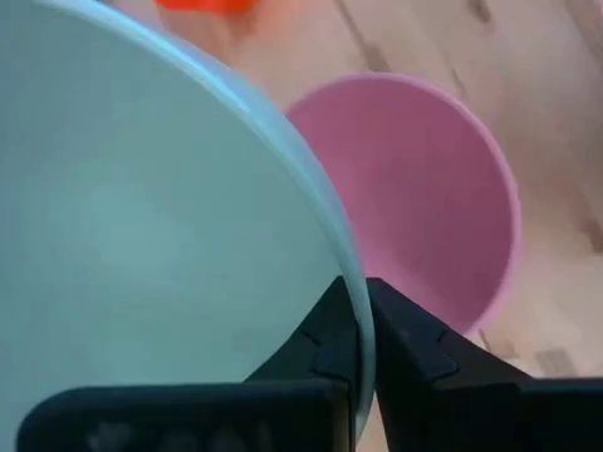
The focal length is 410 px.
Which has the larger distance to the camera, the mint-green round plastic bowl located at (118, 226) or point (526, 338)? The farther one is point (526, 338).
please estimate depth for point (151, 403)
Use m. It's 0.035 m away.
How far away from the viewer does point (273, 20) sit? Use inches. 11.4 in.
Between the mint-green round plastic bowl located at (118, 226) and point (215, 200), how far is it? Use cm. Around 3.5 cm.
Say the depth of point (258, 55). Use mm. I'd say 302 mm.
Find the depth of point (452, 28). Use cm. 22.8 cm from the camera.
